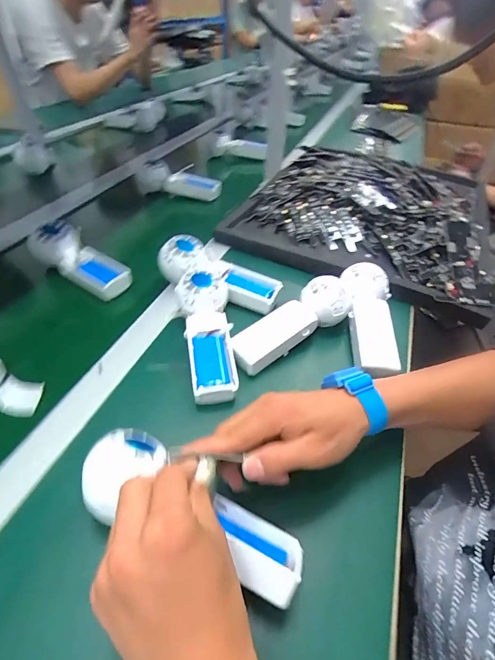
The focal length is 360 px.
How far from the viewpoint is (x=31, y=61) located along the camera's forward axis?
47.87 inches

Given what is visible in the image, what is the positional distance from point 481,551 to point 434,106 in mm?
1607

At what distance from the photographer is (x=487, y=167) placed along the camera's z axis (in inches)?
35.45

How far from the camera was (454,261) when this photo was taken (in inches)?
21.28

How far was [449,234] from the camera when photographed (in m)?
0.55

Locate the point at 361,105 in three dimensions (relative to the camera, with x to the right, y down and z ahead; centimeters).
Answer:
(42.8, -84.5, 134.0)

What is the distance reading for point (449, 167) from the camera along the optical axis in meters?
0.93

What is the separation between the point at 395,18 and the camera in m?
1.56

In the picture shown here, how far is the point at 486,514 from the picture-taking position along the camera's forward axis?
0.962 ft

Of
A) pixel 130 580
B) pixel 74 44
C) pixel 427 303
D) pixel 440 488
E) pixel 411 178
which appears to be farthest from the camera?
pixel 74 44

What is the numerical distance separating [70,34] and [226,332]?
4.781 feet

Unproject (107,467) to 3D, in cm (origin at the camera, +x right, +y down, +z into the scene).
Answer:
(-10.5, 10.3, 26.8)

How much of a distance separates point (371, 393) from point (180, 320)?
0.22 m

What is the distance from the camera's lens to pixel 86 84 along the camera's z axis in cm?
134.5

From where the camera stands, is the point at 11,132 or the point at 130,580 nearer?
the point at 130,580

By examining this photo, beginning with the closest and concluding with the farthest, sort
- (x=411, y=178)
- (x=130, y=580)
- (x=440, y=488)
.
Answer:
(x=130, y=580) < (x=440, y=488) < (x=411, y=178)

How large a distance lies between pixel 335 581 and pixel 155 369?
262 millimetres

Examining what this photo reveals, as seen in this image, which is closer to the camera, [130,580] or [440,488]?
[130,580]

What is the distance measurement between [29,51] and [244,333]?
140.7 centimetres

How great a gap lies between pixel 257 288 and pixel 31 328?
0.43 metres

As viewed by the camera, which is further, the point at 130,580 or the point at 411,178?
the point at 411,178

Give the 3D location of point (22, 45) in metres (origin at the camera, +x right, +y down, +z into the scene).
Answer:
(-0.721, -0.915, 1.146)

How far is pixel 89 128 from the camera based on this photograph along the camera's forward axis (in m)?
1.11
